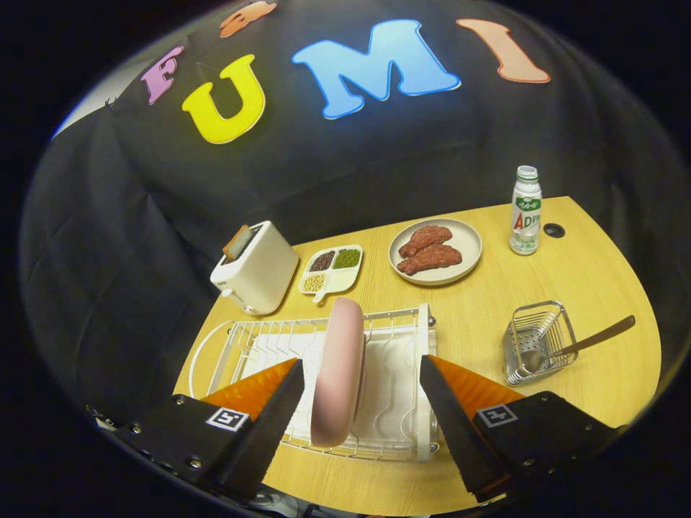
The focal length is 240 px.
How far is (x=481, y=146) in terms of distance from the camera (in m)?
0.446

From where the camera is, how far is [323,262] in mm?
619

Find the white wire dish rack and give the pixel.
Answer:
[394, 432]

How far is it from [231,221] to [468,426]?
900 mm

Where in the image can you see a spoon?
(577, 344)

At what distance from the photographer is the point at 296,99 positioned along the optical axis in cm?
44.3

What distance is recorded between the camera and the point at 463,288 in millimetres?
386

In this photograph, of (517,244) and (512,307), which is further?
(517,244)

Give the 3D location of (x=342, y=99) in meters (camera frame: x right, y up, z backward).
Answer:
(-0.016, 0.430, -0.433)

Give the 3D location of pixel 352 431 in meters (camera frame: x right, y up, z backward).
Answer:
(0.003, -0.277, -0.246)

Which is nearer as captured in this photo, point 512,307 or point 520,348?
point 520,348

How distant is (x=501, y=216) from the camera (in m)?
0.497

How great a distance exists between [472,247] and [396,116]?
1.272 ft

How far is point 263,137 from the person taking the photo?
53.5 centimetres

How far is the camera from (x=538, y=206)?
29.1 cm

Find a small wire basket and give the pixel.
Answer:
(556, 316)

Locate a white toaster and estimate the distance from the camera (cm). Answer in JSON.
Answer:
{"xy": [255, 270], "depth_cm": 51.3}

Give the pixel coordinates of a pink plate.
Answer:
(339, 370)

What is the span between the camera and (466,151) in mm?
469

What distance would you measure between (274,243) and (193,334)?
76.2 cm

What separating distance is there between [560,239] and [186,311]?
137.4 centimetres

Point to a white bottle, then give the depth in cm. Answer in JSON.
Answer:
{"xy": [525, 211], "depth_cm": 30.8}

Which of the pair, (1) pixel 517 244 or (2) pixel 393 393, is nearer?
(2) pixel 393 393
